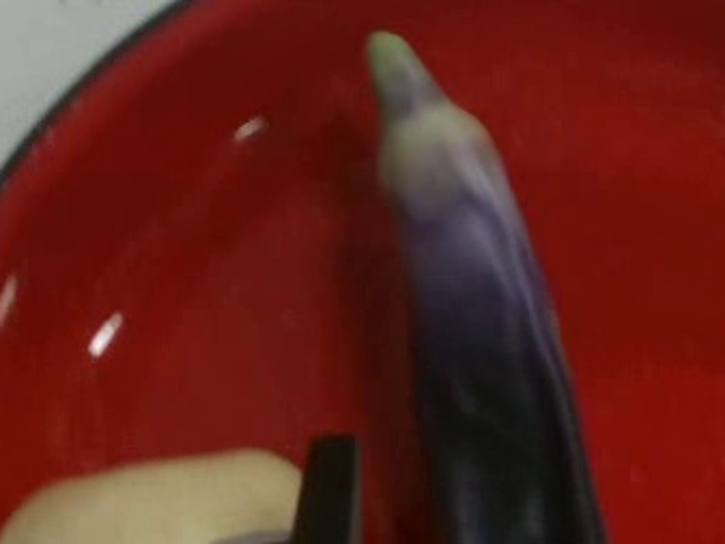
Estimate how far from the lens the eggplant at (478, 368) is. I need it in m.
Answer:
It's 0.244 m away.
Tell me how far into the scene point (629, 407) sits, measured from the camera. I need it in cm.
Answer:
Around 26.2 cm.
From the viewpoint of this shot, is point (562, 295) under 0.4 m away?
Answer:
Yep
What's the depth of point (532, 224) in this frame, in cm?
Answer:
I'd estimate 26.9 cm.
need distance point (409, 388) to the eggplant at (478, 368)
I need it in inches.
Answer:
My estimate is 1.1 in.
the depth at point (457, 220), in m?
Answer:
The camera is 0.248 m from point (457, 220).
